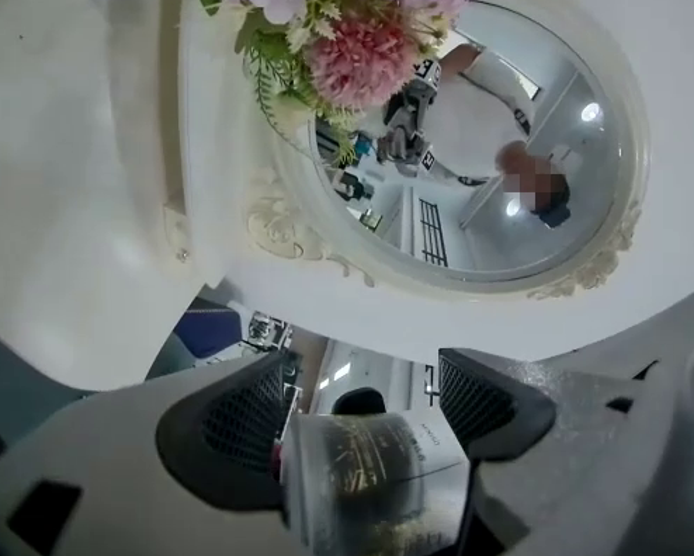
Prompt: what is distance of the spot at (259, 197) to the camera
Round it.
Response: Somewhere near 35 cm.

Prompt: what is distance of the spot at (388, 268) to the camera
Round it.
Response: Somewhere near 41 cm.

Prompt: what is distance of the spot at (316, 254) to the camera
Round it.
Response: Somewhere near 43 cm.

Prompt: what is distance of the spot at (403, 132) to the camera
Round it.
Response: Somewhere near 48 cm.

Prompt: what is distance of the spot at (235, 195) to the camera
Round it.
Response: Somewhere near 33 cm.

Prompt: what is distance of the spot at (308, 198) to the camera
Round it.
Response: Somewhere near 33 cm.

